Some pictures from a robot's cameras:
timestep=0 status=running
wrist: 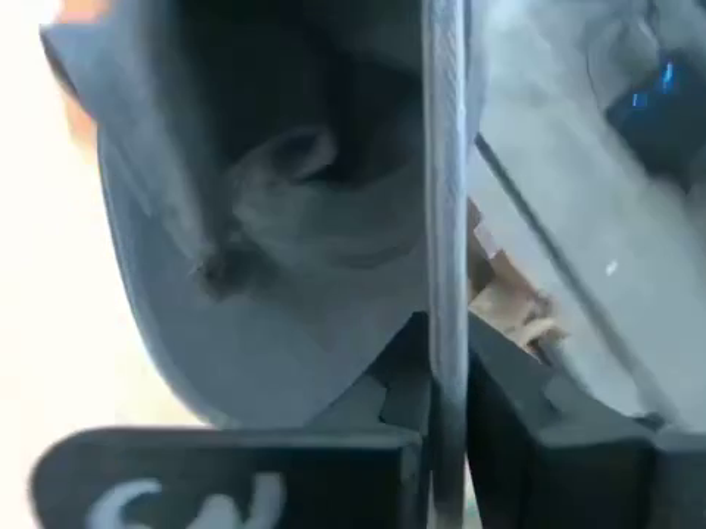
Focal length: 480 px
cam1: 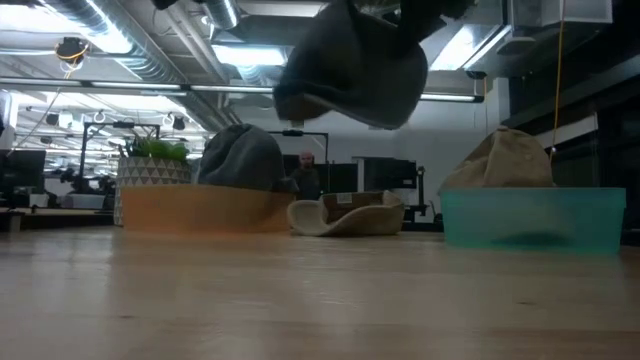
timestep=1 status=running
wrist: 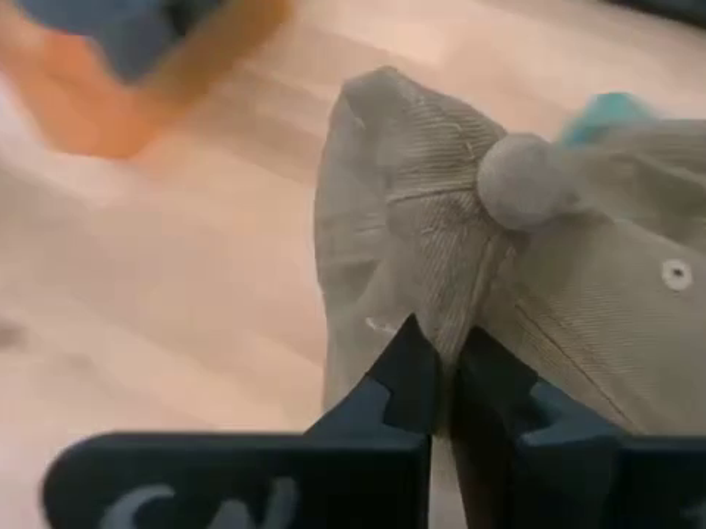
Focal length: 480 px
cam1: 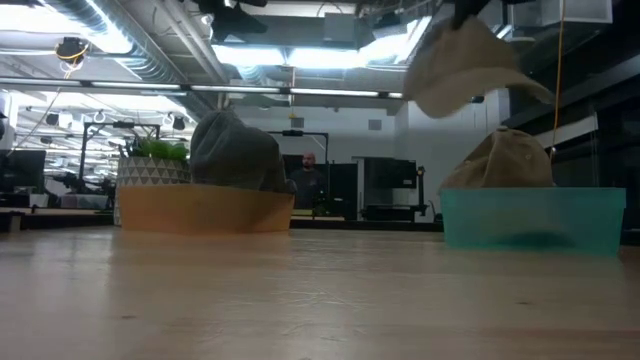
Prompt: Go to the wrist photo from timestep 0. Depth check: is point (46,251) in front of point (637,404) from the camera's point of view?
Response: yep

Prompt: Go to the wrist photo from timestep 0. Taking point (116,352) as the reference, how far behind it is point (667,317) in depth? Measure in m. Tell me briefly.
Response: Measured from the camera, point (667,317) sits behind point (116,352) by 1.65 m.

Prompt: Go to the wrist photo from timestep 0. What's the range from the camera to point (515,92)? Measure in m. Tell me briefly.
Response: Relative to the camera, point (515,92) sits at a depth of 2.33 m.

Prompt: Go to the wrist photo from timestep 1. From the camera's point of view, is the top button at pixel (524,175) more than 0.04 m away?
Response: yep

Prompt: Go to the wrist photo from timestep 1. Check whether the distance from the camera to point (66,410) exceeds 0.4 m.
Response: yep

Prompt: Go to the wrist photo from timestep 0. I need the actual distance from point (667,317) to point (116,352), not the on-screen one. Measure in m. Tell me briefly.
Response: distance from point (667,317) to point (116,352) is roughly 2.26 m

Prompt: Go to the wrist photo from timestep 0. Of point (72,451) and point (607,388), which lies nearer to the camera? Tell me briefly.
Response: Of point (72,451) and point (607,388), the one in front from the camera's view is point (72,451).

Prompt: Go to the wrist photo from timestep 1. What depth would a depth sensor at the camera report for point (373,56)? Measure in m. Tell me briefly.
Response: The distance from the camera to point (373,56) is 0.43 m.

